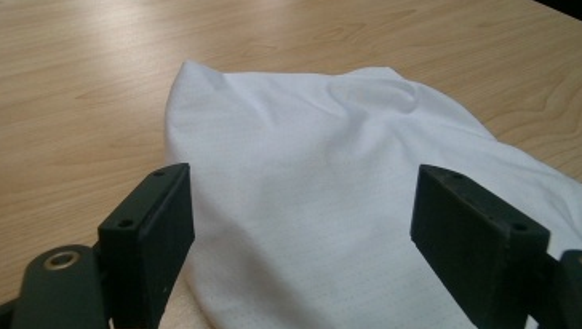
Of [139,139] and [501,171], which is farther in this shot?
[139,139]

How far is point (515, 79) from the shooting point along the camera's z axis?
0.29 meters

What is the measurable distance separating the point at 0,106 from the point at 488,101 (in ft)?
1.11

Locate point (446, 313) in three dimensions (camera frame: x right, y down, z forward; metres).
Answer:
(0.053, 0.052, 0.122)

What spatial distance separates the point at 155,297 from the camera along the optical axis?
0.07m

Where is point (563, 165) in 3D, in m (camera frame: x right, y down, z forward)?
(0.173, 0.001, 0.229)

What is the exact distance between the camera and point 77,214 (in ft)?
0.55

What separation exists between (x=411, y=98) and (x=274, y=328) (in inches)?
5.82

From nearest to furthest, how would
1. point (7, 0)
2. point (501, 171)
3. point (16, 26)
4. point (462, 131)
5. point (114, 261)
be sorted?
point (114, 261)
point (501, 171)
point (462, 131)
point (16, 26)
point (7, 0)

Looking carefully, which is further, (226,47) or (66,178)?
(226,47)

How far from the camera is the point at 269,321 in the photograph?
4.77 inches

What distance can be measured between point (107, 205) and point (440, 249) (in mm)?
157

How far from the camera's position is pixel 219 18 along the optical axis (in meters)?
0.31

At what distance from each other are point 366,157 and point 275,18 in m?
0.21

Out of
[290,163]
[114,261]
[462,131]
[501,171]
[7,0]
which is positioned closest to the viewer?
[114,261]

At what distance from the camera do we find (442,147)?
0.18 metres

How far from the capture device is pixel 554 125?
0.26m

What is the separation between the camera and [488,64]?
0.30 m

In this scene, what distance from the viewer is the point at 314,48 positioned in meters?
0.29

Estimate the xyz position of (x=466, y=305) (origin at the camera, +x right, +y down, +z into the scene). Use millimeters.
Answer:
(38, 31, 78)

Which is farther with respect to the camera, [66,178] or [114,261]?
[66,178]

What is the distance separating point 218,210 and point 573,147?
0.802ft

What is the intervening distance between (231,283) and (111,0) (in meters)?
0.31
